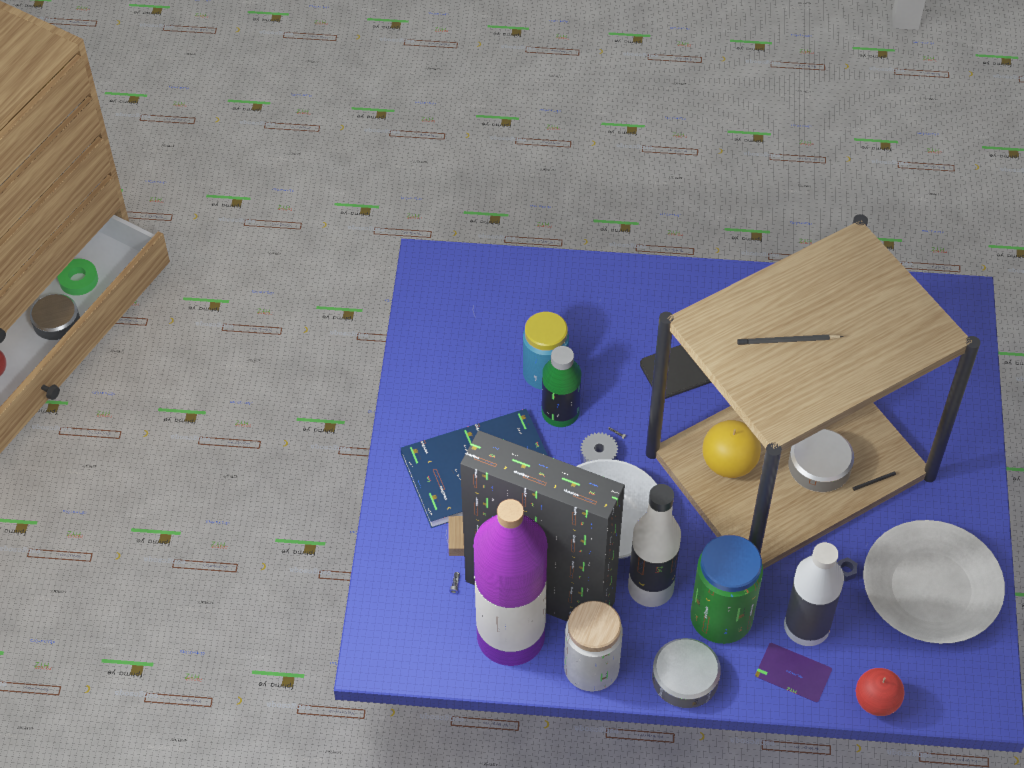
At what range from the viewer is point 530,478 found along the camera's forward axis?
2.335 m

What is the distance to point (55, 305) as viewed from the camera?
3.545m

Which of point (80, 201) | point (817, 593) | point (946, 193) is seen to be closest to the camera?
point (817, 593)

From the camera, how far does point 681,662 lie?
2.480 meters

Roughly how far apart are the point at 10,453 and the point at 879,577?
1.604 meters

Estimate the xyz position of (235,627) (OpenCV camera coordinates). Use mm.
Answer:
(-454, 400, 3232)

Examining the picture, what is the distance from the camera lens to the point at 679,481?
2.656 metres

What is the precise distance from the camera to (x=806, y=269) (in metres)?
2.487

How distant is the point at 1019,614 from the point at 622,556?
987 millimetres

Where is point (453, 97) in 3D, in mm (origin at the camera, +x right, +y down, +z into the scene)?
(-116, -568, 3903)

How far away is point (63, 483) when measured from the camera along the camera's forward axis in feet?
11.126

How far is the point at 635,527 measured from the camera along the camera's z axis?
2.466 metres

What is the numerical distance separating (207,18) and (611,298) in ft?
5.044

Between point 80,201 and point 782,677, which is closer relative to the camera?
point 782,677

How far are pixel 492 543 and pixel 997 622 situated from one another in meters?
0.704

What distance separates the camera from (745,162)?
3.805 metres

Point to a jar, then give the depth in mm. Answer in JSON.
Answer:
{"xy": [593, 646], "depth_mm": 2397}

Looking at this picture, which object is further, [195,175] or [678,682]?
[195,175]
